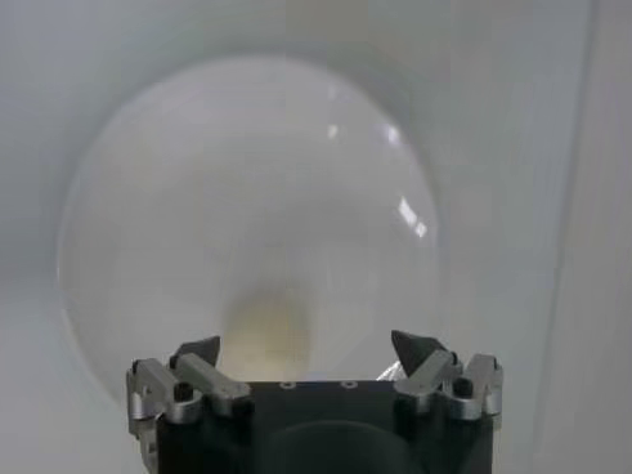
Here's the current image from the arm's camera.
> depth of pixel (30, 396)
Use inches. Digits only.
11.7
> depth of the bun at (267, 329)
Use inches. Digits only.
14.2
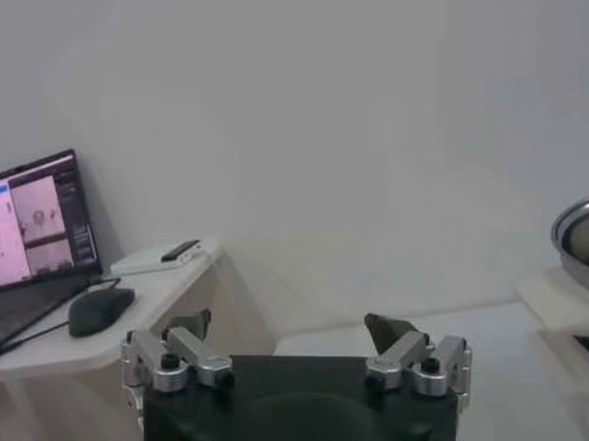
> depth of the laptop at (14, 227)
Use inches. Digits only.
30.5
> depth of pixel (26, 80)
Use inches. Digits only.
28.6
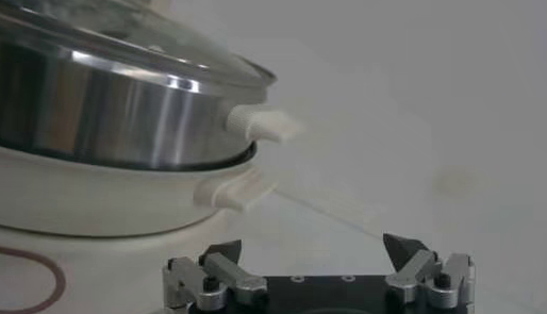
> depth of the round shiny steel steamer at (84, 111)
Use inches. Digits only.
8.4
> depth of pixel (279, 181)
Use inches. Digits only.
25.8
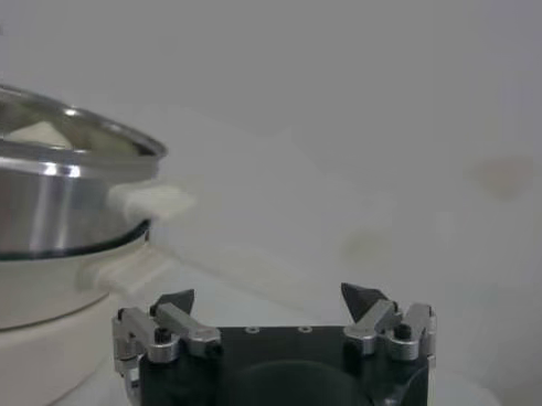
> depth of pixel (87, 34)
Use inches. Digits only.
24.9
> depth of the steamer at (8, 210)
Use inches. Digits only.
8.4
